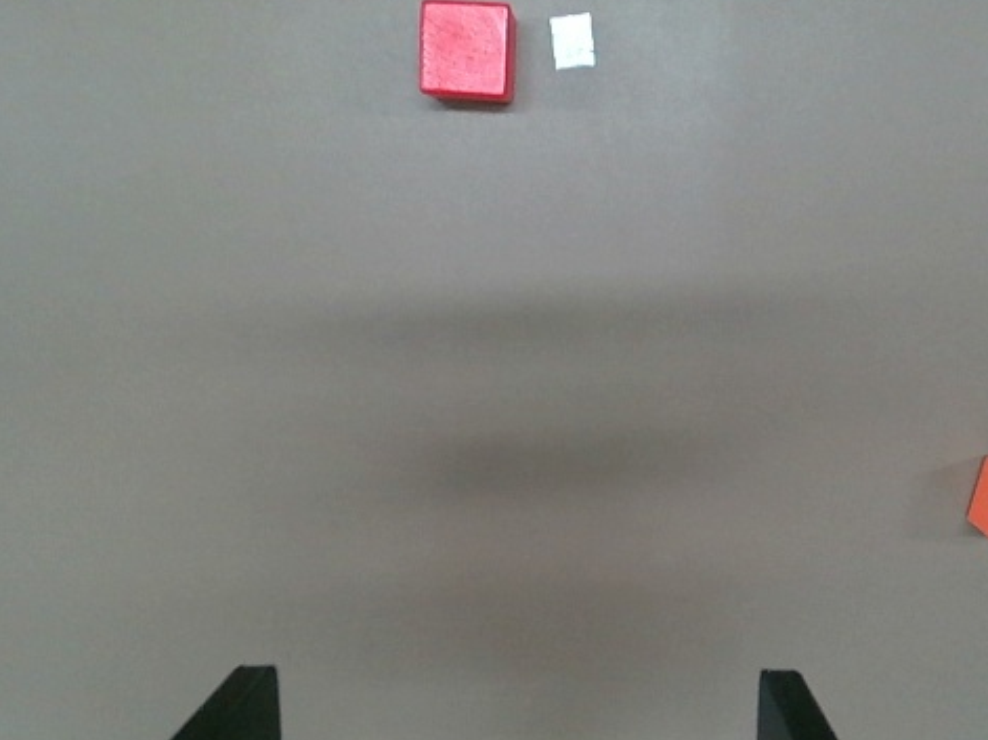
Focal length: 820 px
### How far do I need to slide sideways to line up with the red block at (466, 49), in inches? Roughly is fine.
It comes to 2 inches left.

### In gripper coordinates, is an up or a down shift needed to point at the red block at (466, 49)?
It's up.

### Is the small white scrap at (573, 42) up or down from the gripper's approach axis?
Shift up.

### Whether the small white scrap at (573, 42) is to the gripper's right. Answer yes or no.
yes

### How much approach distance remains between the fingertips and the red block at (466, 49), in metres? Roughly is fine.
Approximately 0.30 metres.

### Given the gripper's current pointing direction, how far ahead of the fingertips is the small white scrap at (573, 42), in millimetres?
I'd say 344 millimetres.

